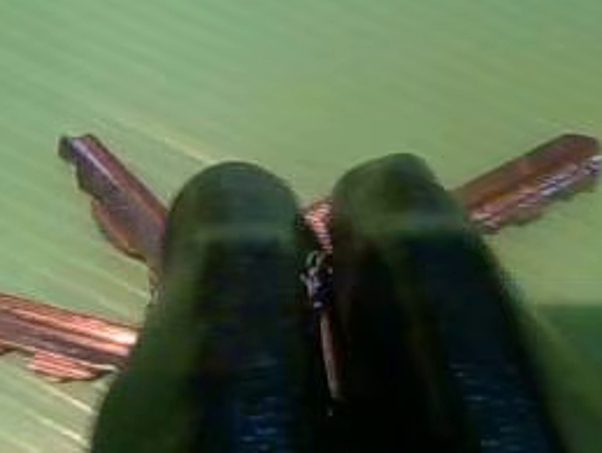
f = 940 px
Work out how far the spot at pixel (454, 389) is from the camera's viewpoint.
Options: 3.2 cm | 1.6 cm | 12.9 cm | 6.4 cm
-> 6.4 cm
How far does the keys seen at (122, 205) lie from the point of view of this shot?
Options: 12.3 cm | 6.1 cm | 3.0 cm
-> 12.3 cm
What's the difference between how far the spot at pixel (598, 173) is and how far the spot at pixel (445, 198) is from the camera?
Options: 3.6 cm | 7.6 cm
-> 3.6 cm
What is the distance between the camera and the spot at pixel (217, 31)?
Options: 7.1 cm | 25.1 cm | 13.4 cm | 3.8 cm
-> 13.4 cm
